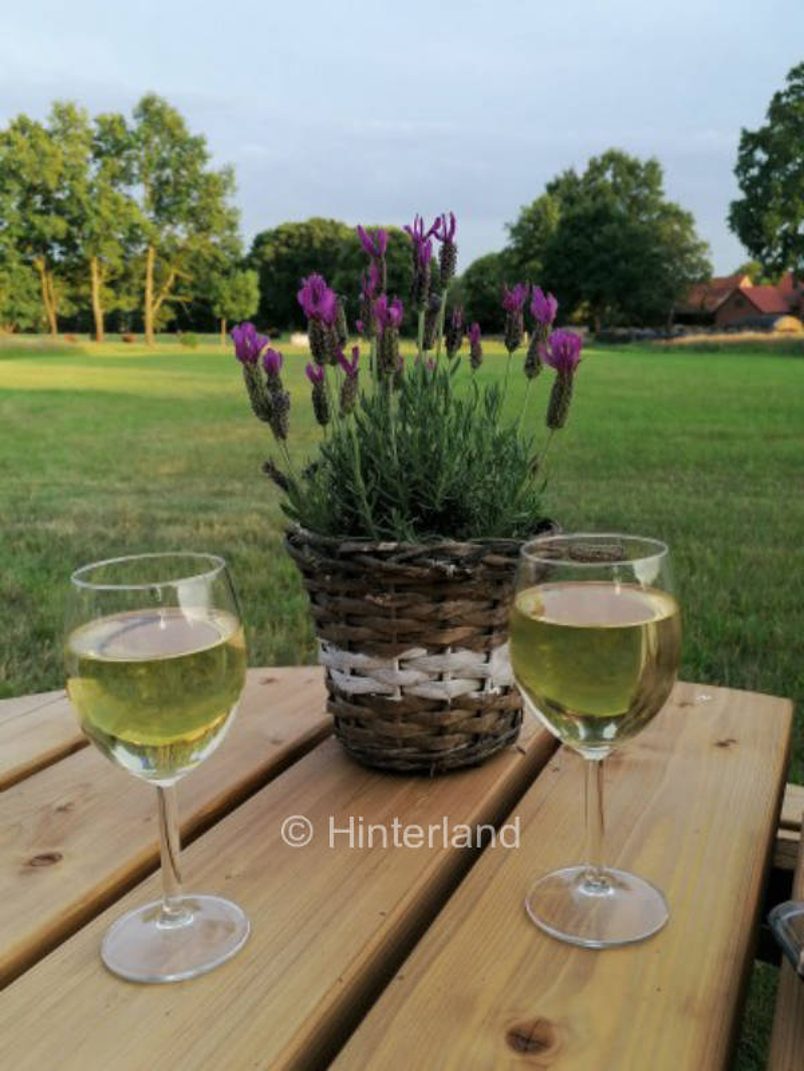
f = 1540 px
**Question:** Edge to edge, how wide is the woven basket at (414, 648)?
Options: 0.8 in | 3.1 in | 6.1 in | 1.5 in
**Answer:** 6.1 in

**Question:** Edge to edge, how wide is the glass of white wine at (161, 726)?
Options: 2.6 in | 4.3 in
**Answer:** 2.6 in

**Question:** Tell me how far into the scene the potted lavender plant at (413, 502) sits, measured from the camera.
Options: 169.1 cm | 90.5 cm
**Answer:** 90.5 cm

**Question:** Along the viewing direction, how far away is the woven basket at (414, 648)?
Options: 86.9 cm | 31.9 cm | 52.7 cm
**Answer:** 86.9 cm

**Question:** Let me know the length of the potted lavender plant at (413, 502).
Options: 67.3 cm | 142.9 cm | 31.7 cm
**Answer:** 31.7 cm

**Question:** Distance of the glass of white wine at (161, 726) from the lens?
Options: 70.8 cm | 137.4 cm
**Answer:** 70.8 cm

